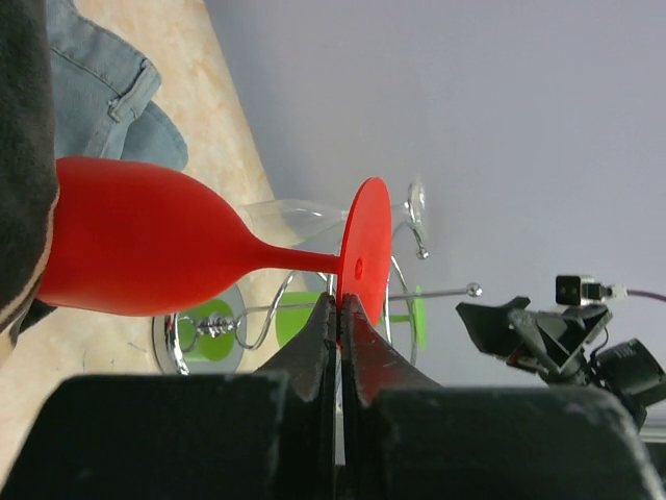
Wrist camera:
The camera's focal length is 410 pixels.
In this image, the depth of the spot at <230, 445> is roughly 0.03 metres.
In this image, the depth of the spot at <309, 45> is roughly 0.62 metres.
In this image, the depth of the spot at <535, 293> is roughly 0.74 metres.
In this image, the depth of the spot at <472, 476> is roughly 0.03 metres.
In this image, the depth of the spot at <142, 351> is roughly 0.39 metres.
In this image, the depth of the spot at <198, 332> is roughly 0.44 metres.
